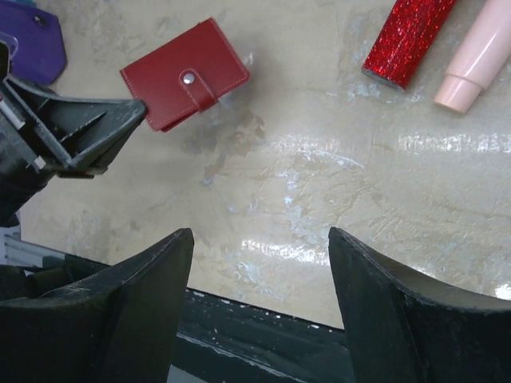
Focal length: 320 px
Prompt: Stitching this image onto the right end of a panorama, would the pale pink tube sit nearer the stitch line than the far edge?
Response: no

Prompt: A card covers exactly one half of the image, left or right. Which half must it be if the pale pink tube is hidden?
Response: right

Prompt: Does dragging the red glittery microphone rightward take it away from the middle of the image?
Response: yes

Prompt: A crop window is centered on the wallet. To re-center it on the red glittery microphone, which way should it slide, right or left?
Response: right

